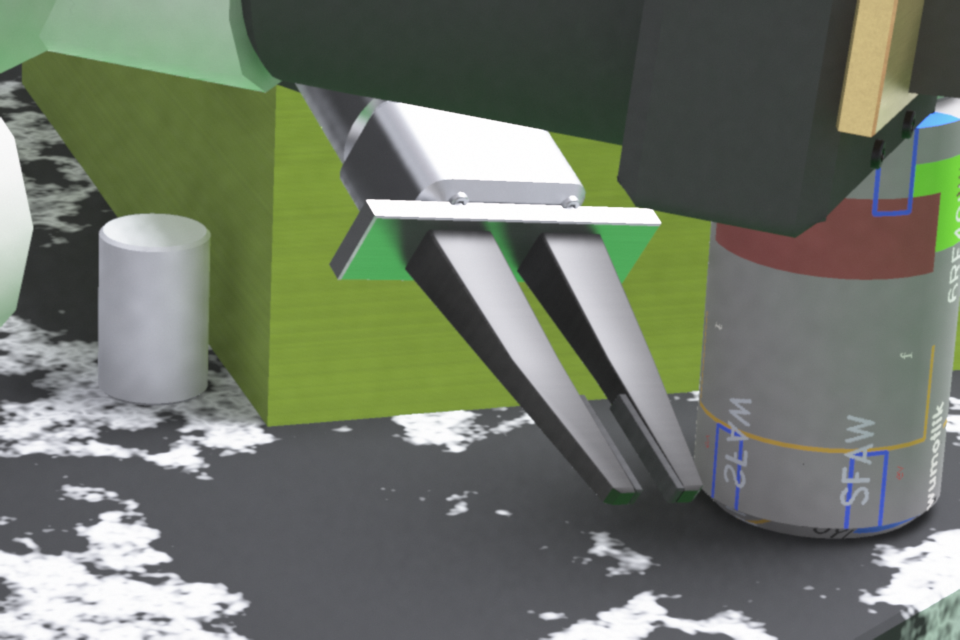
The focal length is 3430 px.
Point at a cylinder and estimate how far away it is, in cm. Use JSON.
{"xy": [153, 309], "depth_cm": 111.9}
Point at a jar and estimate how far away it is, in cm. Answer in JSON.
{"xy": [837, 352], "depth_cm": 102.7}
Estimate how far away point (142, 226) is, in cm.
113.2
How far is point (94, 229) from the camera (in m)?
1.297
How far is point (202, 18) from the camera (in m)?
0.577
